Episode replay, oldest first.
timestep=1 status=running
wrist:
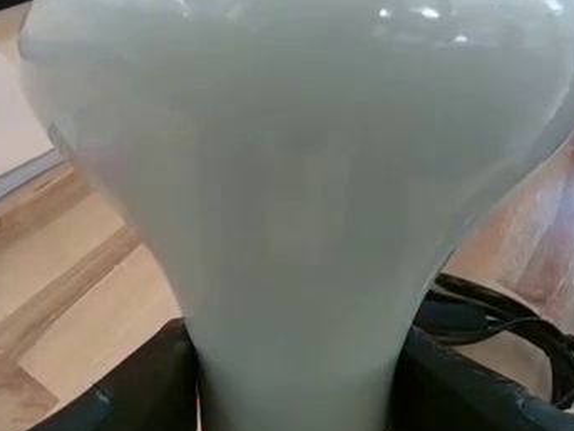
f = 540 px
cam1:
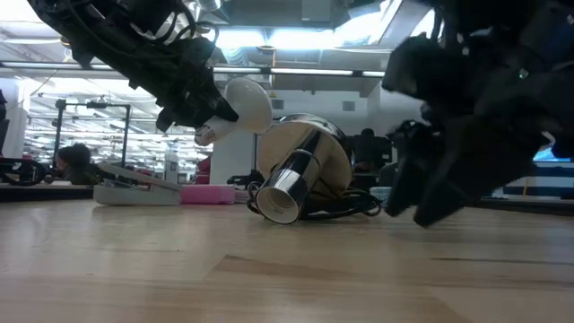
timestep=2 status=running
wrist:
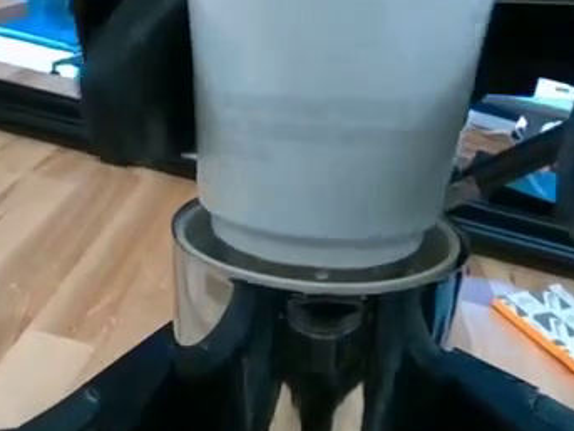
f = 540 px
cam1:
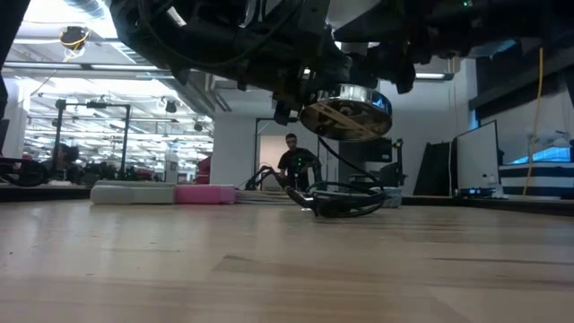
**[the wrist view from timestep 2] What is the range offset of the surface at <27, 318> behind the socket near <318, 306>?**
21.8 cm

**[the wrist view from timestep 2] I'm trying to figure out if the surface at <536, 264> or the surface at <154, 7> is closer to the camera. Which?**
the surface at <154, 7>

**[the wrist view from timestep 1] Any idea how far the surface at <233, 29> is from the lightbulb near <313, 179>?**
2.0 cm

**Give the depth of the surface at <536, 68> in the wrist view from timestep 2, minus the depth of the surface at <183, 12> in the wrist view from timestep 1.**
5.8 cm

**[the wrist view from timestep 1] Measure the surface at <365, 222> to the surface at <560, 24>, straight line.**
3.2 cm

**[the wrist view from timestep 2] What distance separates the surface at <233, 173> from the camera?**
7.0 cm

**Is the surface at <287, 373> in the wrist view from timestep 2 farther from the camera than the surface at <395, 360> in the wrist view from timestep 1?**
no

